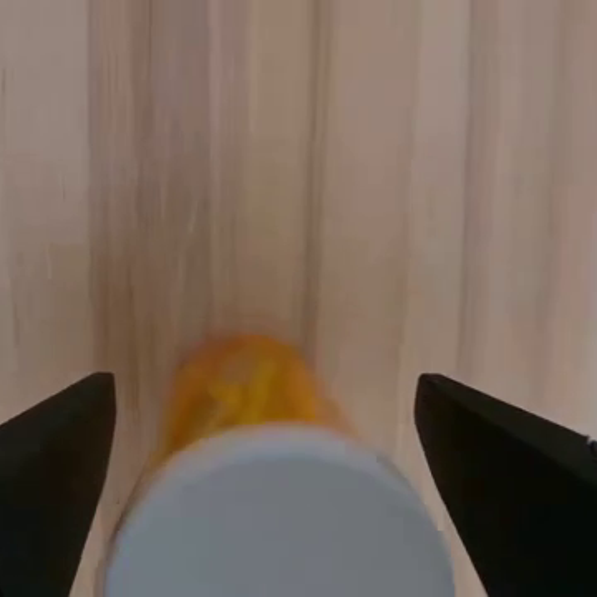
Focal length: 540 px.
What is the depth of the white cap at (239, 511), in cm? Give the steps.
Actual size: about 3.5 cm
Endpoints: (131, 511), (425, 511)
Size in pixels = 425 - 131 = 294 px
Depth = focal length * actual size / size in pixels = 540 * 3.5 / 294 = 6.4 cm
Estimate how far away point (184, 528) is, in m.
0.065
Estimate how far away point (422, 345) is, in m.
0.133
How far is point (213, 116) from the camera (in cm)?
11.9
